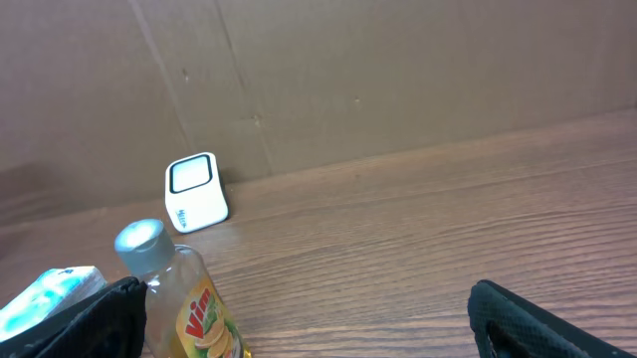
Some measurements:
The alignment correction needed for the bottle in the gripper's frame is 8.6 centimetres left and 11.5 centimetres down.
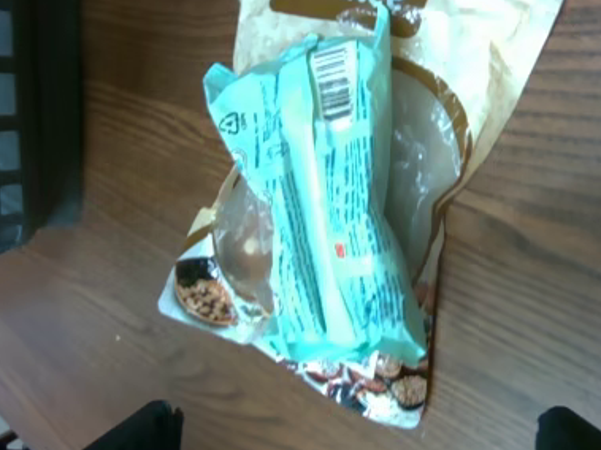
The alignment correction needed for the barcode in the gripper's frame is 1.4 centimetres left and 5.4 centimetres up.
